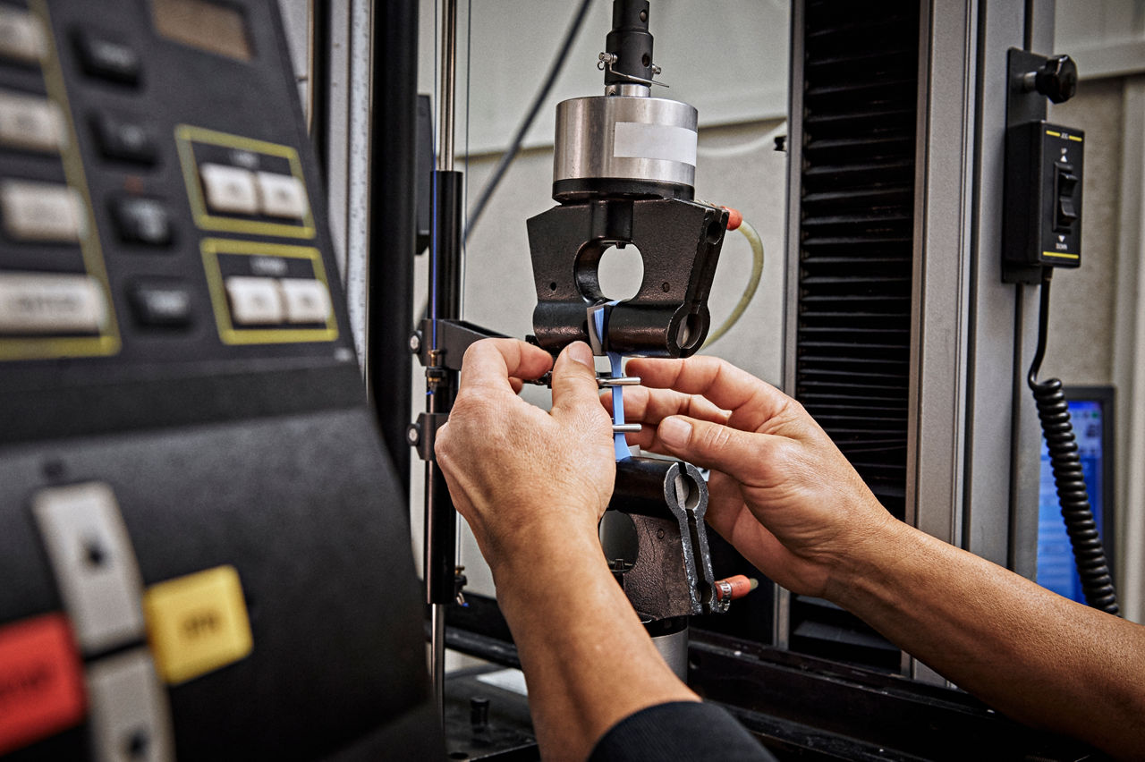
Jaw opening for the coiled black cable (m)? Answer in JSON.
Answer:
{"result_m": 0.03}
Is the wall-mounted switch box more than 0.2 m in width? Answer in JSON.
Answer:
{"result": false}
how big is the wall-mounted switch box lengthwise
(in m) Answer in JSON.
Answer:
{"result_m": 0.14}
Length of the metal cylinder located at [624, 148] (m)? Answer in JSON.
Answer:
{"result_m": 0.10}
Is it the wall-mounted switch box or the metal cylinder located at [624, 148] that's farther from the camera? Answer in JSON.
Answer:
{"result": "wall-mounted switch box"}
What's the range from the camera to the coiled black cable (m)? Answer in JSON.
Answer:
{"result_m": 1.32}
